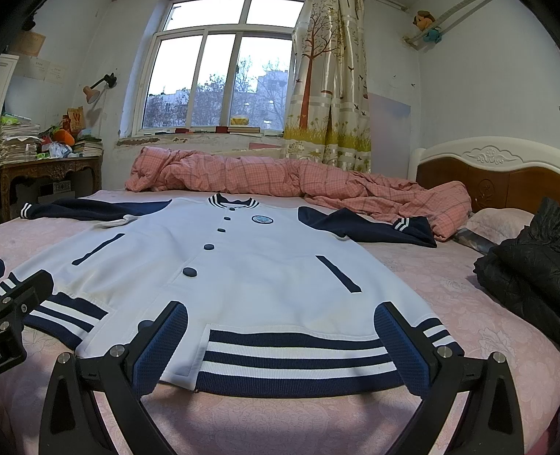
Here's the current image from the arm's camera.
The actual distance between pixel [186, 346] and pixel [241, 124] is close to 1459 mm.
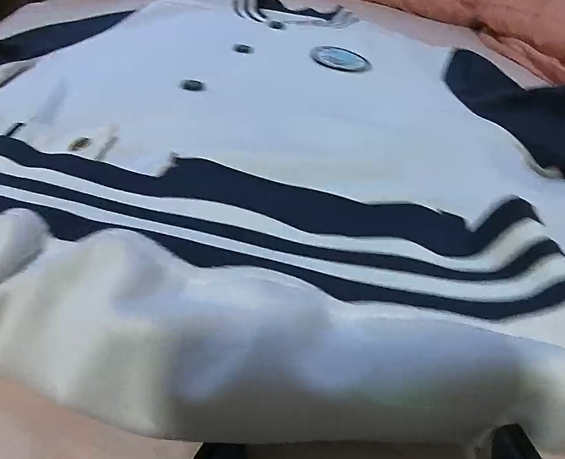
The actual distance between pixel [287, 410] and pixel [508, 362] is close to 57 mm.
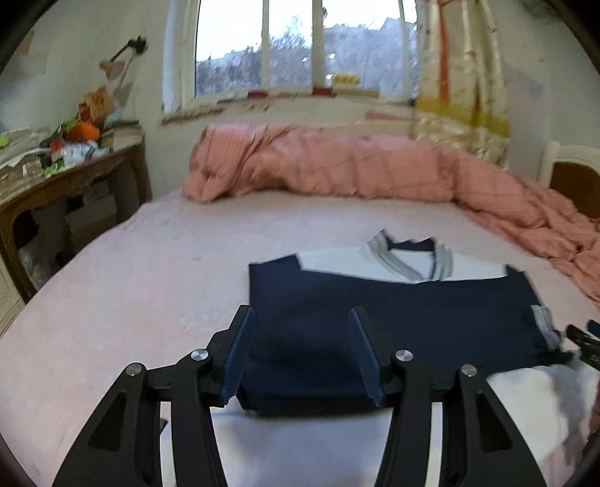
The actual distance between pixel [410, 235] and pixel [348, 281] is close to 269 mm.
